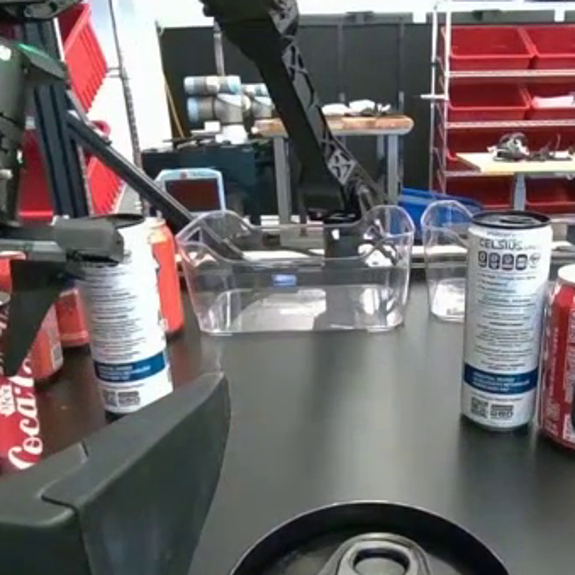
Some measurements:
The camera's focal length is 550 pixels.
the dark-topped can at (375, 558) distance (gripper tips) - 33 mm
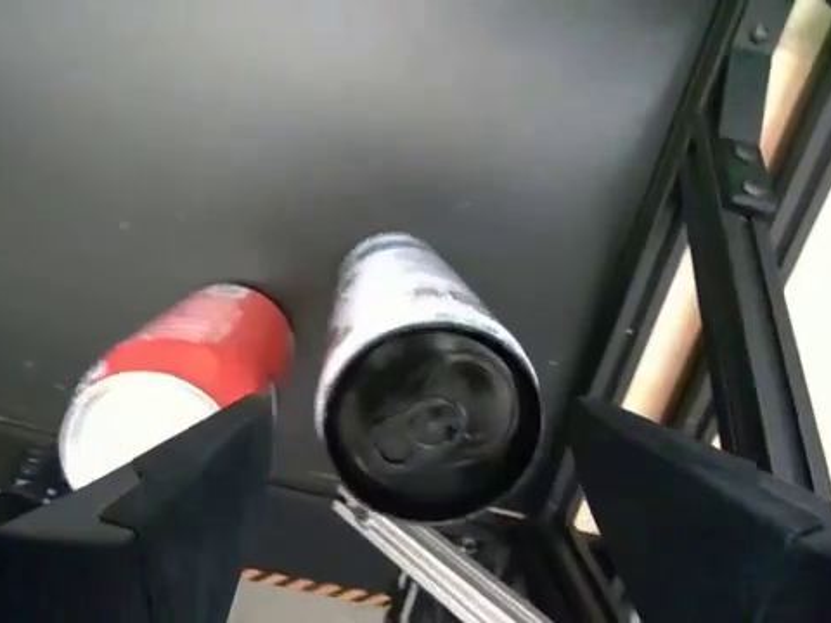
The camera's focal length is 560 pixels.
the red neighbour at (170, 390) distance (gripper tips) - 92 mm
